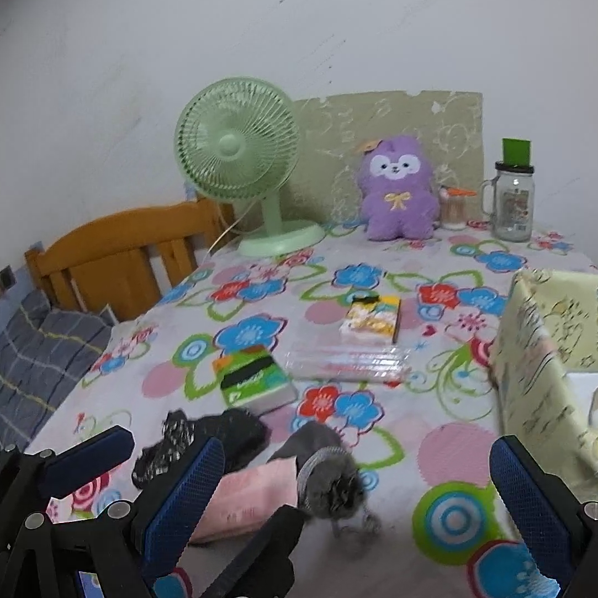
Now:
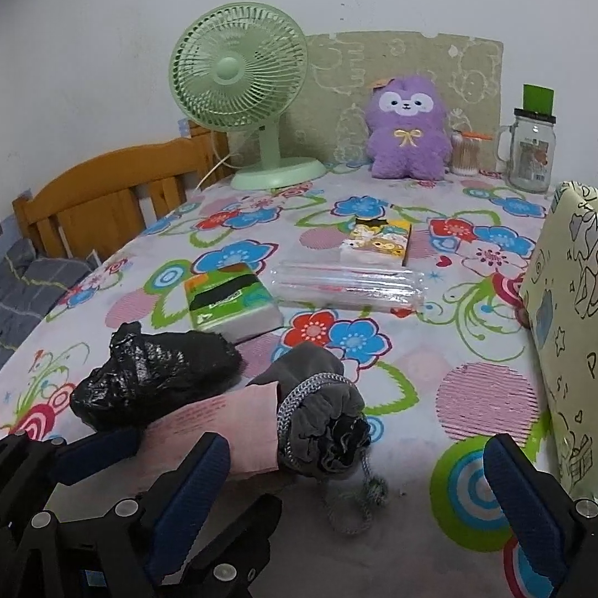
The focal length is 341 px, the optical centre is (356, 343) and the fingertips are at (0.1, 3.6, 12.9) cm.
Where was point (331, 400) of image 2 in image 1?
[333, 467]
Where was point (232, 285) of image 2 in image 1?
[254, 367]
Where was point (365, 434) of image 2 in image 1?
[359, 488]
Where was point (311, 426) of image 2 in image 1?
[320, 486]
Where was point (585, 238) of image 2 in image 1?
[525, 330]
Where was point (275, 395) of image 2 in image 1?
[294, 465]
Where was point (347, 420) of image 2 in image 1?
[345, 479]
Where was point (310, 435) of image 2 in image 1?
[320, 492]
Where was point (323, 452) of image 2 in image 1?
[331, 503]
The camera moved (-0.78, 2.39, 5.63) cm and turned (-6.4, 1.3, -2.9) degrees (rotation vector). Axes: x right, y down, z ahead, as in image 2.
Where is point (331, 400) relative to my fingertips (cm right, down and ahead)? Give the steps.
Match in image 1: (333, 467)
Lens distortion: too large to triangulate
Depth by eye ≈ 12.5 cm
Right of the camera = (x - centre x) · depth / focal length = (331 - 356) · 12.5 / 341 = -0.9 cm
Down from the camera = (y - centre y) · depth / focal length = (400 - 343) · 12.5 / 341 = 2.1 cm
From the fingertips = (right, down, depth) - fingertips = (-0.9, 2.1, 12.5) - (0.1, 3.6, 12.9) = (-1.0, -1.5, -0.4) cm
Between the fingers? maybe
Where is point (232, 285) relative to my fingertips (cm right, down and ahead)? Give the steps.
Match in image 1: (254, 367)
Lens distortion: too large to triangulate
Depth by eye ≈ 22.1 cm
Right of the camera ≈ -8.5 cm
Down from the camera ≈ -4.0 cm
From the fingertips = (right, down, depth) - fingertips = (-8.5, -4.0, 22.1) - (0.1, 3.6, 12.9) = (-8.6, -7.6, 9.2) cm
Between the fingers? no
